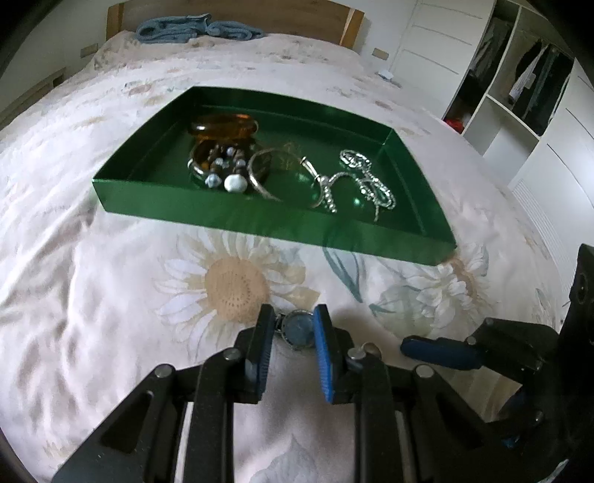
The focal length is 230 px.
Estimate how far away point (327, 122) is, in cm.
28.2
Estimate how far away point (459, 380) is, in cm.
12.0
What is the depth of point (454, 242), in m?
0.163
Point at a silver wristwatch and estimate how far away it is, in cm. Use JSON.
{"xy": [299, 330], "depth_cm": 11.9}
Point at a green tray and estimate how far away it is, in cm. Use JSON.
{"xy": [259, 223], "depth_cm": 14.5}
